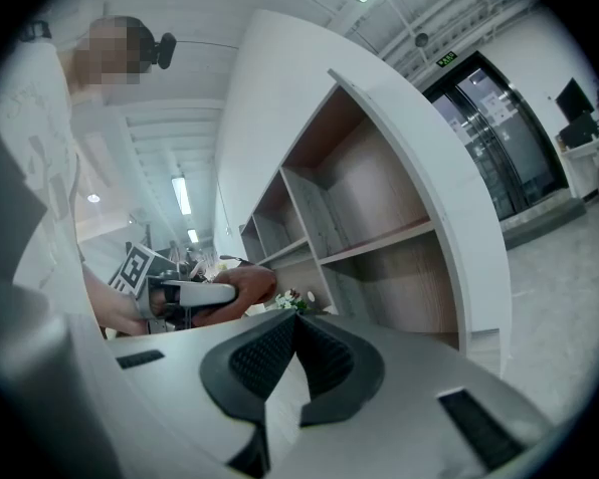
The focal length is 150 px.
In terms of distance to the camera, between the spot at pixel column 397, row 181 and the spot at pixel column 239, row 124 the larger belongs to the spot at pixel column 239, row 124.
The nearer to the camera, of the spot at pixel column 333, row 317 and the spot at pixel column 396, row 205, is the spot at pixel column 333, row 317.
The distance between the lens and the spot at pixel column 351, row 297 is 0.378 meters.
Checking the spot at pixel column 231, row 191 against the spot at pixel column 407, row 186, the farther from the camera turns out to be the spot at pixel column 231, row 191.
